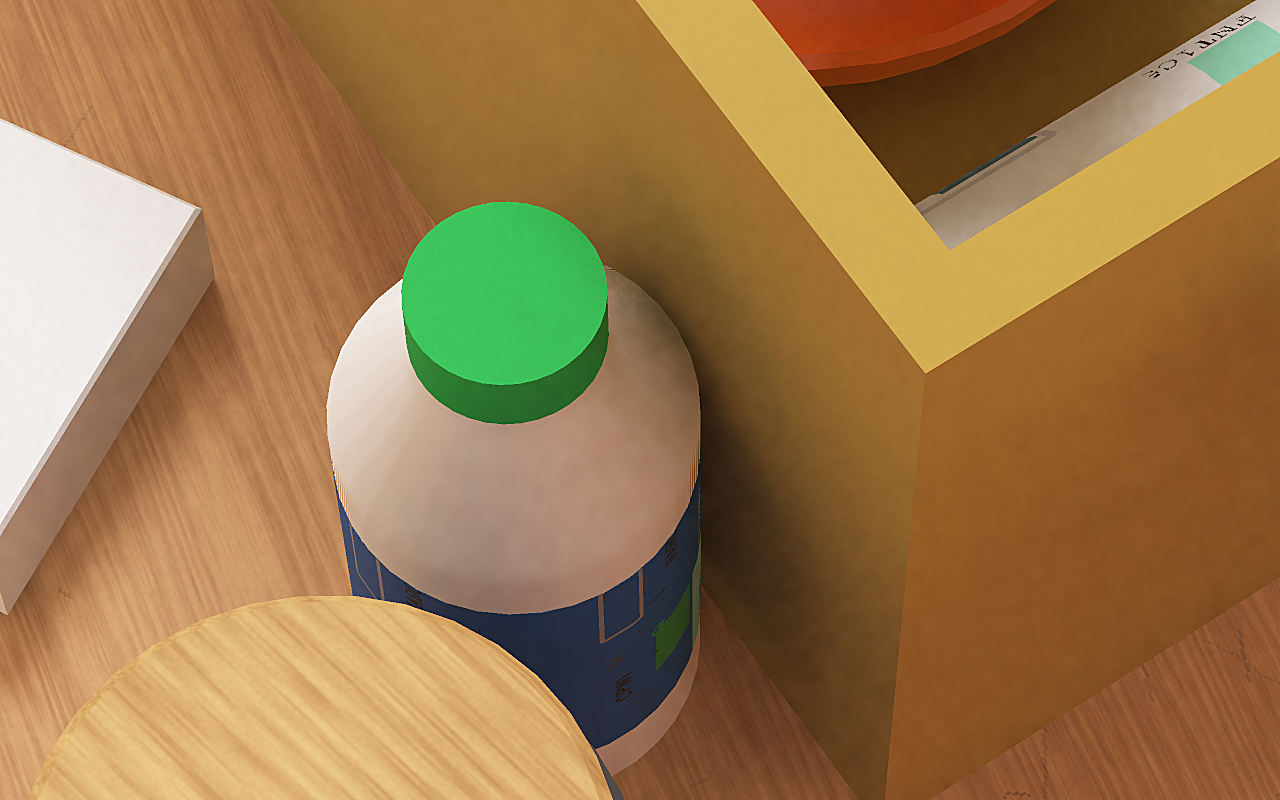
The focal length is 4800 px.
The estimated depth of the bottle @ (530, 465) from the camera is 709 millimetres.
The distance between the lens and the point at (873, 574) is 718 millimetres.
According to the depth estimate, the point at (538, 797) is 651 millimetres from the camera.
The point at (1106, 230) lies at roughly 652 millimetres from the camera.
